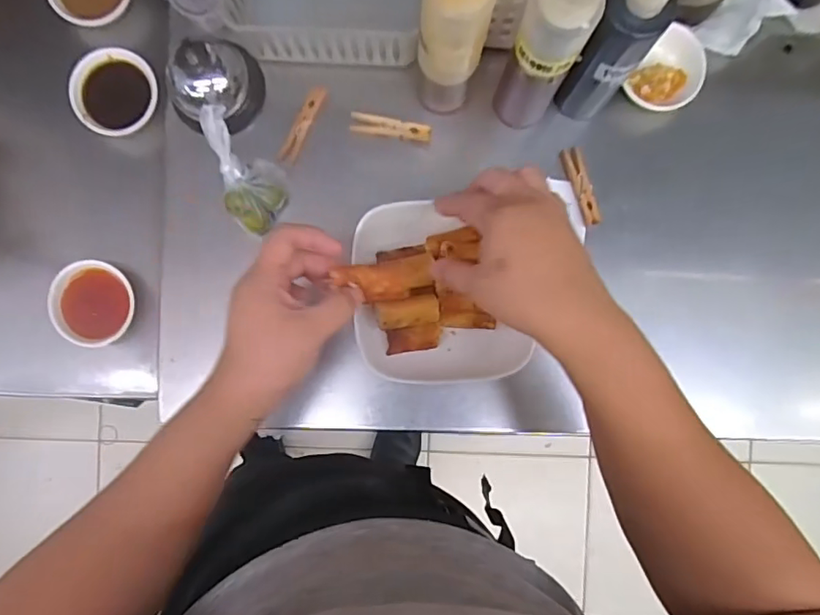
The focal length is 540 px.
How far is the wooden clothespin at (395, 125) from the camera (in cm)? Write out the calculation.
Edge pixels: (351, 121), (431, 133)
Physical size ≈ 7.0 cm
Size in the image = √((431 − 351)² + (133 − 121)²) = 81 px
Distance = focal length × physical size ÷ size in the image = 540 × 7.0 ÷ 81 = 46.7 cm
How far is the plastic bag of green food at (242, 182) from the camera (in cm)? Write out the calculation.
Edge pixels: (199, 117), (286, 205)
Physical size ≈ 10.4 cm
Size in the image = √((286 − 199)² + (205 − 117)²) = 124 px
Distance = focal length × physical size ÷ size in the image = 540 × 10.4 ÷ 124 = 45.3 cm
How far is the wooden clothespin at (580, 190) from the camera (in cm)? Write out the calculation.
Edge pixels: (567, 148), (592, 225)
Physical size ≈ 7.2 cm
Size in the image = √((592 − 567)² + (225 − 148)²) = 81 px
Distance = focal length × physical size ÷ size in the image = 540 × 7.2 ÷ 81 = 48.0 cm
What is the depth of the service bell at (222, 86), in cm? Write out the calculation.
Edge pixels: (167, 86), (265, 86)
Physical size ≈ 8.2 cm
Size in the image = 265 − 167 = 98 px
Distance = focal length × physical size ÷ size in the image = 540 × 8.2 ÷ 98 = 45.2 cm
